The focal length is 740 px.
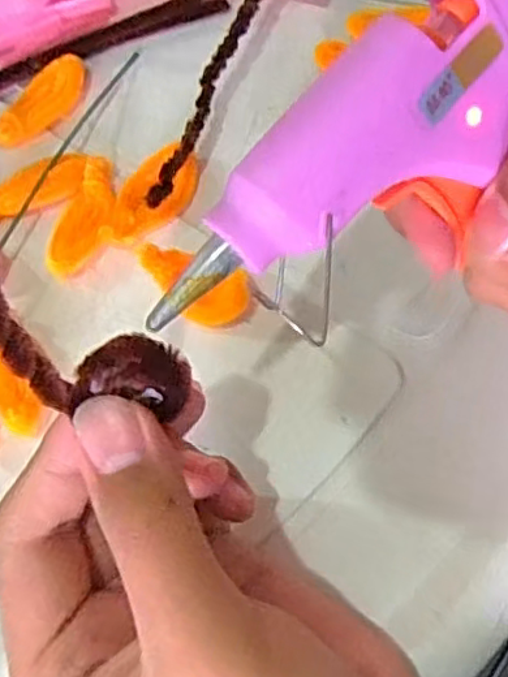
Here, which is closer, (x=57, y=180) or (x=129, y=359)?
(x=129, y=359)

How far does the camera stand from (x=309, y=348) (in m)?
0.281

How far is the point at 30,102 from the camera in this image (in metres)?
0.343

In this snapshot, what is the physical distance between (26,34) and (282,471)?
24.5 centimetres

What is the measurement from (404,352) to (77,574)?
134 mm

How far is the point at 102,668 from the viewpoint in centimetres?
19.4

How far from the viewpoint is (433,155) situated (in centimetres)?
17.7

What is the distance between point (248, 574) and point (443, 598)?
0.063 meters

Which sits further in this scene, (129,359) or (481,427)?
(481,427)

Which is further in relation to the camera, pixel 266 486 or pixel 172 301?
pixel 266 486

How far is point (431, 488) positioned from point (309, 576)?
0.163ft

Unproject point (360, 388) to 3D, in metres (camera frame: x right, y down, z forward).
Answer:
(0.039, 0.018, 0.272)

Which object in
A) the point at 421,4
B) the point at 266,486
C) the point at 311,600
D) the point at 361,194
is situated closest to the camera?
the point at 361,194

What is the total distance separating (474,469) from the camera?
0.830ft

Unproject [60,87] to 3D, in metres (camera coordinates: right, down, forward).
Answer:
(-0.089, -0.117, 0.345)

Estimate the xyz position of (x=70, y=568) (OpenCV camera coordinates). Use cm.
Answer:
(-4.5, 5.7, 20.0)

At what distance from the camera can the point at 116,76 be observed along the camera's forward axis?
13.71 inches

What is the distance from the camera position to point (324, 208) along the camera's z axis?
6.69 inches

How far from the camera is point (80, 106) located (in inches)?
13.67

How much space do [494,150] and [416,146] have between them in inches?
0.94

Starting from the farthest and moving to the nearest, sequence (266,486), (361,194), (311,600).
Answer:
1. (266,486)
2. (311,600)
3. (361,194)

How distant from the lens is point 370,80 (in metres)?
0.166
